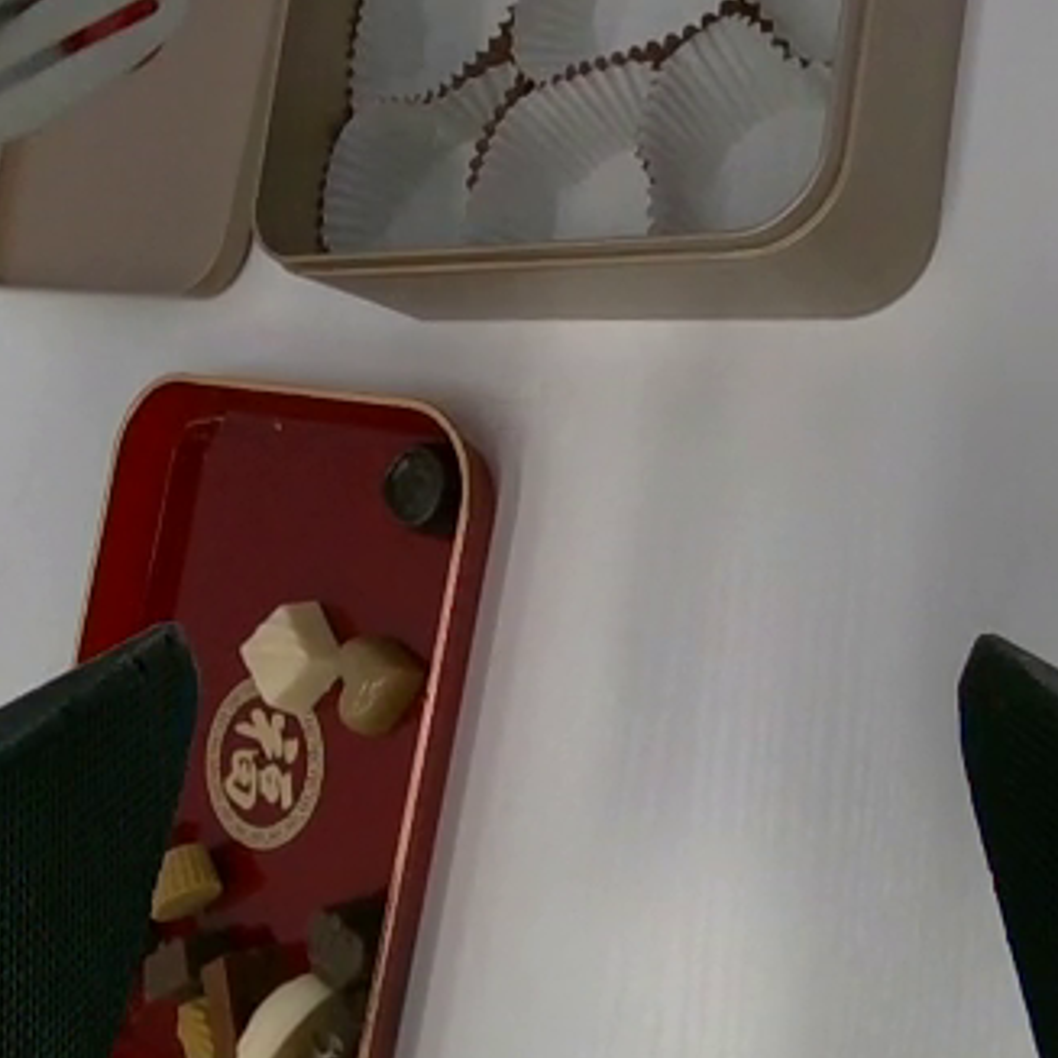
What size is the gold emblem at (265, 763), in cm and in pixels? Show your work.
Real size ≈ 4.6 cm
Edges: (265, 703), (265, 849)
Size in the image = 849 - 703 = 146 px
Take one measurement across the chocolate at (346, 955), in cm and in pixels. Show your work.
Real size ≈ 2.3 cm
Edges: (346, 904), (346, 988)
Size in the image = 988 - 904 = 84 px
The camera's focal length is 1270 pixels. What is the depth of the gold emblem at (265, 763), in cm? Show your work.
Depth = focal length × real size / size in the image = 1270 × 4.6 / 146 = 40.0 cm
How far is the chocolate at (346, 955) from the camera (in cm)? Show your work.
Depth = focal length × real size / size in the image = 1270 × 2.3 / 84 = 34.8 cm
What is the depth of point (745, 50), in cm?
31.6
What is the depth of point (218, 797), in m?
0.420
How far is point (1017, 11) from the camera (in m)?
0.301
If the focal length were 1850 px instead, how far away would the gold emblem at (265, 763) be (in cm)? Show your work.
Depth = focal length × real size / size in the image = 1850 × 4.6 / 146 = 58.3 cm
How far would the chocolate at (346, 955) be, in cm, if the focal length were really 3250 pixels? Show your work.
Depth = focal length × real size / size in the image = 3250 × 2.3 / 84 = 89.0 cm
